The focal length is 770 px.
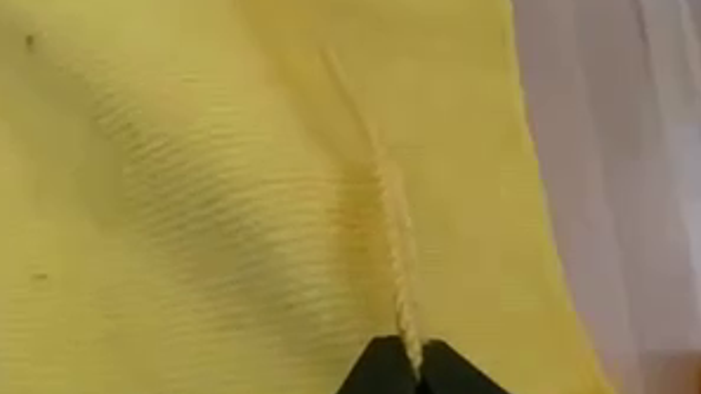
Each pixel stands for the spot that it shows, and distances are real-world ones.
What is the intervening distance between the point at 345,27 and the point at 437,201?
7.0cm

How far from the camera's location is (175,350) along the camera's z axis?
194 mm

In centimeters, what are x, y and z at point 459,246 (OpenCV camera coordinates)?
(3.8, 1.8, 27.1)

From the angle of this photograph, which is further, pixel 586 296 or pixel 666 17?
pixel 666 17

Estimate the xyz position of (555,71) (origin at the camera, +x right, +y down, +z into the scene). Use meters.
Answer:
(0.088, -0.053, 0.332)

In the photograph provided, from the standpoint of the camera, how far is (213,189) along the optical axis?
20.2cm

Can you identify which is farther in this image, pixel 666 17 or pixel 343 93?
pixel 666 17

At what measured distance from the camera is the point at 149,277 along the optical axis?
0.198m

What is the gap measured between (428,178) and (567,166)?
0.248 ft

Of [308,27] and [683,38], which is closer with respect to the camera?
[308,27]

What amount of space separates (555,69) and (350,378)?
0.272 meters

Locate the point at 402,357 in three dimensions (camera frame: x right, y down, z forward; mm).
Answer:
(6, 20, 94)

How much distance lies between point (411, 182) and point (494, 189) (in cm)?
3.8

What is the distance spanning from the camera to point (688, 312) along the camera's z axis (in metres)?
0.327

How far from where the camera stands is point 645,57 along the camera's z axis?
373mm

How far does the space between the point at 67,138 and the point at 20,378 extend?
6.3 centimetres

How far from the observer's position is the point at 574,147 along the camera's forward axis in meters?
0.323

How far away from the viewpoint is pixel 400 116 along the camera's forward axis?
276 millimetres

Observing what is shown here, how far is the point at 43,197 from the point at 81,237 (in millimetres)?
14

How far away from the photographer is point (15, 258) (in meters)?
0.189

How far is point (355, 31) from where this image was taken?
27.9 centimetres
